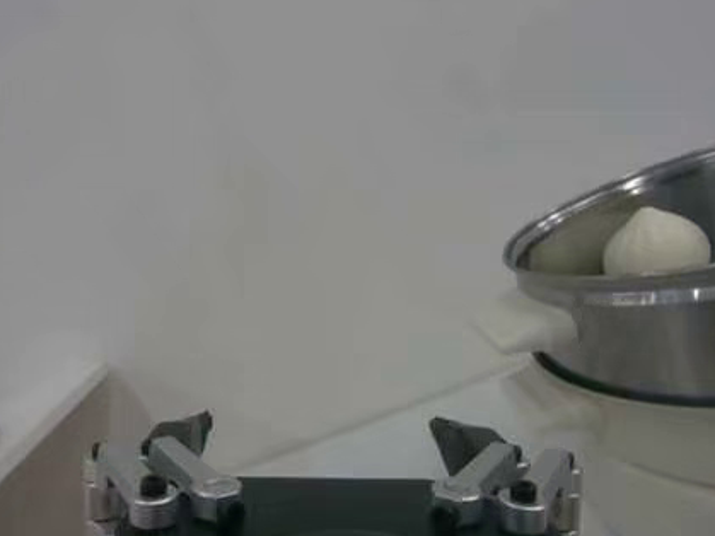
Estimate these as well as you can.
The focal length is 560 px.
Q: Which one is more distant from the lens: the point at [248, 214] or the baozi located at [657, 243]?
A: the point at [248, 214]
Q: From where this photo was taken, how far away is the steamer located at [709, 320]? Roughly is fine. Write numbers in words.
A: twenty-nine centimetres
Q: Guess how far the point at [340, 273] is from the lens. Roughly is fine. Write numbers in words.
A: seventy-three centimetres
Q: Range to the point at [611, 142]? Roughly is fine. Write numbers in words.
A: seventy-two centimetres
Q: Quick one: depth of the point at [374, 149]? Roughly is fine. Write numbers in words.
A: seventy-one centimetres
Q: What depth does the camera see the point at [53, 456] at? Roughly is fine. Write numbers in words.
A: seventy-five centimetres
